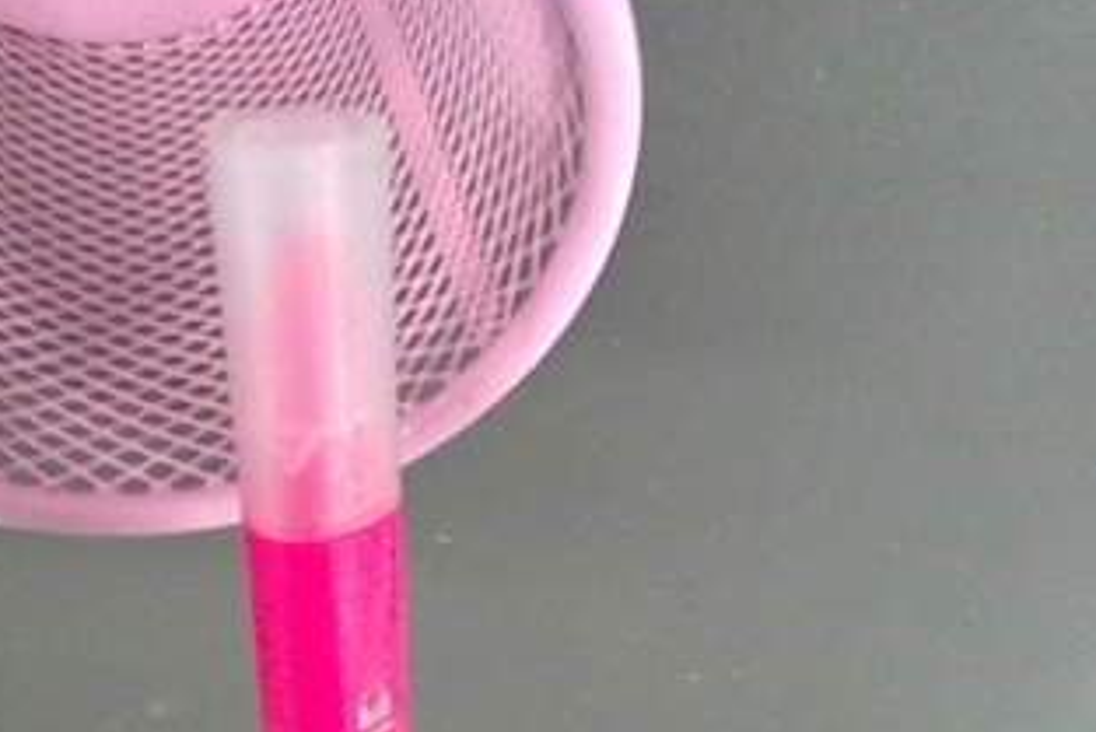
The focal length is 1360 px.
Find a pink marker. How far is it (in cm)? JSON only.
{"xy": [302, 180], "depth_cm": 10.6}
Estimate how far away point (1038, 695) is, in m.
0.464
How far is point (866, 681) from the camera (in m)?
0.430
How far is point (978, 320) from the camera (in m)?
0.306
